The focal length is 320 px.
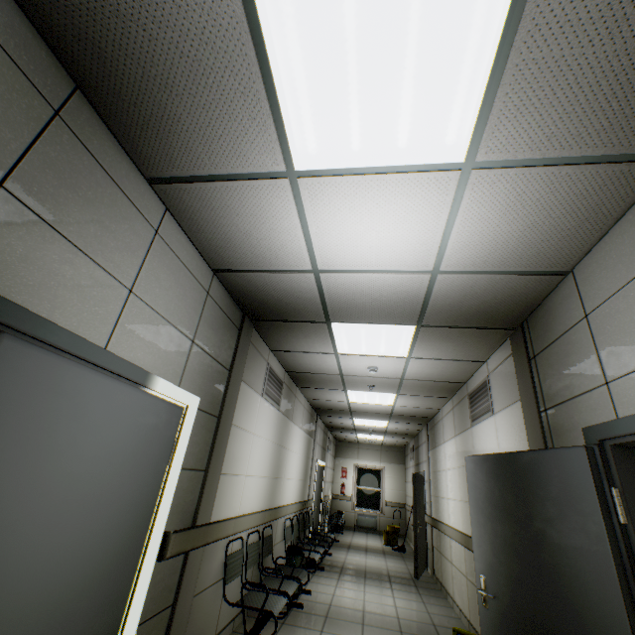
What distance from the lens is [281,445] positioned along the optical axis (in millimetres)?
5523

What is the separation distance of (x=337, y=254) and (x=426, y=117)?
117cm

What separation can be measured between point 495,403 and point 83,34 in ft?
15.2

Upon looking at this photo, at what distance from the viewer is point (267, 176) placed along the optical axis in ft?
6.47

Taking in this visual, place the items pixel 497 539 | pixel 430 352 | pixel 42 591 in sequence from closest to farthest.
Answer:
pixel 42 591 < pixel 497 539 < pixel 430 352

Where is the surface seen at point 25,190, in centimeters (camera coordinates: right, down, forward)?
(-128, -56, 139)

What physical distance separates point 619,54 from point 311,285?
89.7 inches

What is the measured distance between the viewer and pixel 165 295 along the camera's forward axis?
234cm

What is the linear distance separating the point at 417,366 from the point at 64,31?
4.60 m

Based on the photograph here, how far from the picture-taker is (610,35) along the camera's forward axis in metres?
1.21

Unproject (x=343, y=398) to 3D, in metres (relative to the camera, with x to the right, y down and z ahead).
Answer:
(0.57, 1.76, 6.92)

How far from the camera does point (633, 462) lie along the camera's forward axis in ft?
6.36

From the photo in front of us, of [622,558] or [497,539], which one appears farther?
[497,539]

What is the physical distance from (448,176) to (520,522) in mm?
2639

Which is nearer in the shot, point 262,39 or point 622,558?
point 262,39

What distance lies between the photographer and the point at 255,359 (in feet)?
13.7

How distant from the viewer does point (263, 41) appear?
136cm

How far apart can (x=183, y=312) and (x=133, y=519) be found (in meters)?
1.45

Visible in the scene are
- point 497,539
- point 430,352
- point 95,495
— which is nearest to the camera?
point 95,495

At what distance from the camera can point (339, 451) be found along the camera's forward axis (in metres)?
14.1

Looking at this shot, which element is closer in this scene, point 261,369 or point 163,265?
point 163,265

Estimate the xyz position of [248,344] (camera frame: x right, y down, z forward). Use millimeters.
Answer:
(-835, 330, 3844)

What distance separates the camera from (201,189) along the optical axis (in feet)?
6.91
